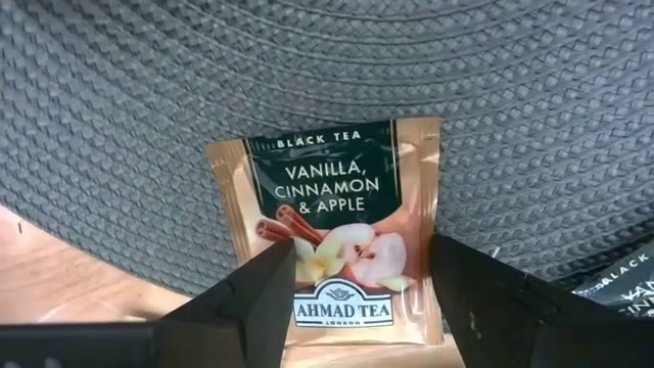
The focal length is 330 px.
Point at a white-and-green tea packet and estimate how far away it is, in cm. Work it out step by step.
Location: (337, 205)
Edge pixels: (232, 235), (433, 230)
Span in the image = √((433 - 232)² + (235 - 230)²) = 201 px
Physical span ≈ 6.3 cm
Depth = focal length · physical span / span in the image = 330 · 6.3 / 201 = 10.3 cm
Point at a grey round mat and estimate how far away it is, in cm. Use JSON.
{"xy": [308, 72], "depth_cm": 8.6}
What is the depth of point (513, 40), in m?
0.079
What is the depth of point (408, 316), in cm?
10.8
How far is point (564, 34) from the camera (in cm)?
7.8
